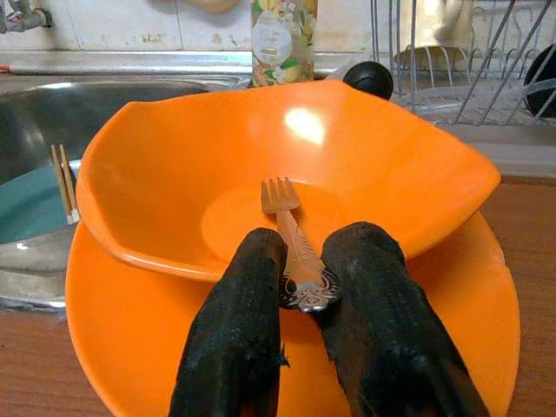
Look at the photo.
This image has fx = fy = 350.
Checking: how far is the spot at pixel (469, 292) from my camera right now?
[A] 25.8 centimetres [B] 41.0 centimetres [C] 65.4 centimetres [D] 16.2 centimetres
[D]
Which of these two is further from the camera: the spot at pixel (80, 118), the spot at pixel (90, 169)?
[A] the spot at pixel (80, 118) [B] the spot at pixel (90, 169)
[A]
Out of the metal fork seen at (291, 228) and the spot at pixel (14, 85), which one is the farther away?
[A] the metal fork seen at (291, 228) [B] the spot at pixel (14, 85)
[B]
Depth of the spot at pixel (255, 303) from the viewer?
[A] 6.7 centimetres [B] 1.4 centimetres [C] 3.1 centimetres [D] 14.7 centimetres
[A]
Which one is more distant from the lens: the spot at pixel (32, 278) or the spot at pixel (373, 321)?
[A] the spot at pixel (373, 321) [B] the spot at pixel (32, 278)
[B]
